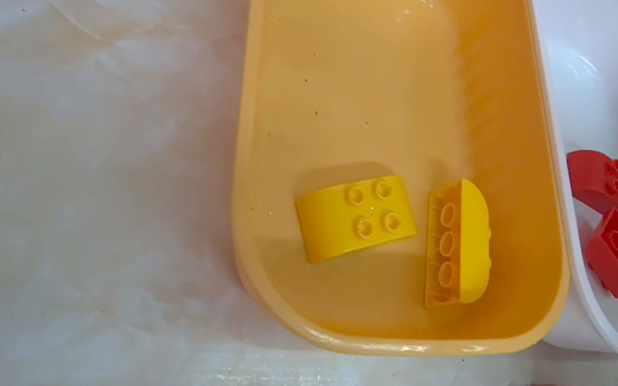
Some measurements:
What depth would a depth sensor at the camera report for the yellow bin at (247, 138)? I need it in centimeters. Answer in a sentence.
That's 17.2 cm.
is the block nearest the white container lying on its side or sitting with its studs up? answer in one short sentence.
it's lying on its side.
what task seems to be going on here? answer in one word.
sorting
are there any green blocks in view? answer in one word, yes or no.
no
